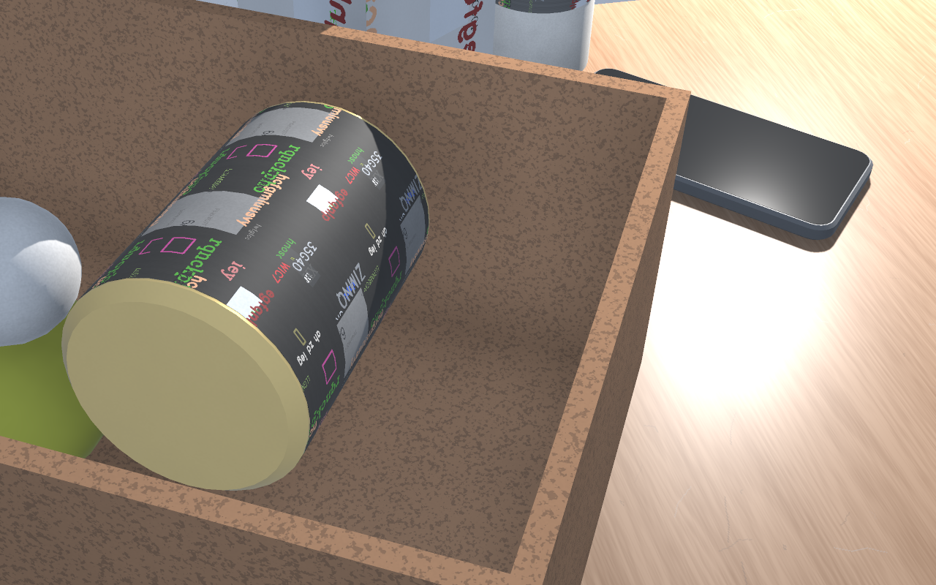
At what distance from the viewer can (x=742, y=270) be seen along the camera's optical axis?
1.635ft

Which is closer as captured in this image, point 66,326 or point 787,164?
point 66,326

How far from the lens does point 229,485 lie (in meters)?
0.34

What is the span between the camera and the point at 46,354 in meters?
0.36

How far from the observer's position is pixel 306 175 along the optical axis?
0.35m

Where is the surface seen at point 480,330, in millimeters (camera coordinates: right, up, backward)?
(5, -15, -461)

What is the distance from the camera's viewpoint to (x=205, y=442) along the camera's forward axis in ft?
1.08

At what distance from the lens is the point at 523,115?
392mm

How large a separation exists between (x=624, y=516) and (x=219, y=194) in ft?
0.56

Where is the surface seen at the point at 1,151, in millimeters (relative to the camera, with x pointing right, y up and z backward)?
(-186, 56, -475)

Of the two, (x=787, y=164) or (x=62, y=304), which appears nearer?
(x=62, y=304)

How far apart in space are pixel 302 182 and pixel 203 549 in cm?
12.9

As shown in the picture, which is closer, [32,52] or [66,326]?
[66,326]

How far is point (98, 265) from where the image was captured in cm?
48.2

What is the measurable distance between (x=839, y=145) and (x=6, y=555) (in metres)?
0.42

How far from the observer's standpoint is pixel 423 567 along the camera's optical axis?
0.24m

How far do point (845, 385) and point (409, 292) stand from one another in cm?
16.9

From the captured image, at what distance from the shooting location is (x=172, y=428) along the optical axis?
0.33 m

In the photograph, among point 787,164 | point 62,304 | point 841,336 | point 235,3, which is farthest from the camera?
point 235,3

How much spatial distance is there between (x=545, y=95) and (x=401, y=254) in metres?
0.07

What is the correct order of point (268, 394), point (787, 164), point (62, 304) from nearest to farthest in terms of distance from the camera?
1. point (268, 394)
2. point (62, 304)
3. point (787, 164)

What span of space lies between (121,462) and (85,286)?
0.10 m

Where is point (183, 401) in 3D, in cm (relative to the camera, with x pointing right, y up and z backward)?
(-7.7, -3.0, -32.2)
